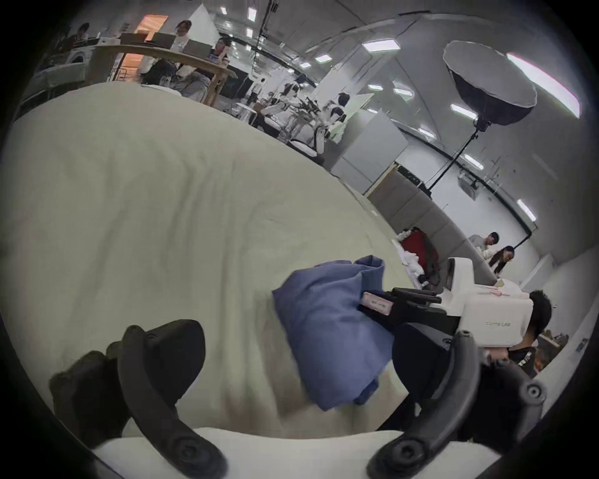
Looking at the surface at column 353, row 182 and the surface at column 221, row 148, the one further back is the surface at column 353, row 182.
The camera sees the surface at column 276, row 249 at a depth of 24.9 cm.
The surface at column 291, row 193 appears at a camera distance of 43.2 cm.
